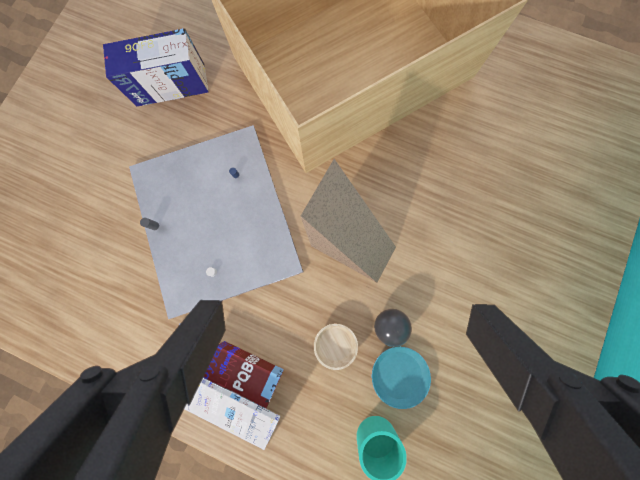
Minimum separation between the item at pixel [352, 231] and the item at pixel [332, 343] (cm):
6.5cm
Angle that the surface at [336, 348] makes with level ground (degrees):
0°
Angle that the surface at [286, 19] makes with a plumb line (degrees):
0°
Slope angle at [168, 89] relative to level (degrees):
90°
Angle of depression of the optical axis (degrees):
81°
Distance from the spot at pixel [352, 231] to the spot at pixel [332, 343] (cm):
15.3cm
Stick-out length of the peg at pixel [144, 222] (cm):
2.2cm
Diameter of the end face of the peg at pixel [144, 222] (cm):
1.2cm
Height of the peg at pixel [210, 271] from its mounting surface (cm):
0.8cm
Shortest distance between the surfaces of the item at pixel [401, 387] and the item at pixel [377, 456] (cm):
1.7cm
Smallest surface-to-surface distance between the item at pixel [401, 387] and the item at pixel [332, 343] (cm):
2.5cm
